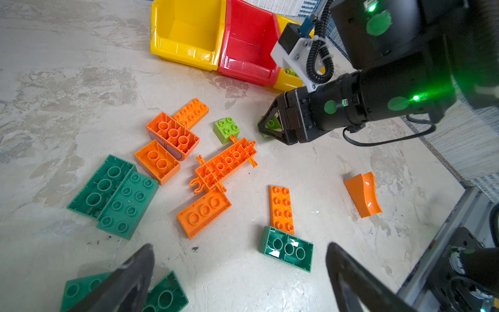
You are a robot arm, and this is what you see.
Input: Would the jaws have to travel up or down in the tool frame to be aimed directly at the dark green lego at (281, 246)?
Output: down
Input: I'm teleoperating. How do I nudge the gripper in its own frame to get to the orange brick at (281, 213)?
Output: right 6.2 centimetres / down 10.0 centimetres / forward 12.3 centimetres
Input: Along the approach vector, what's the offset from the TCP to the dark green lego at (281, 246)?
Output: 8.3 centimetres
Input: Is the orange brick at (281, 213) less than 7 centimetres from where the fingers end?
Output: no
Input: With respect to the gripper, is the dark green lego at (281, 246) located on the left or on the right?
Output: right
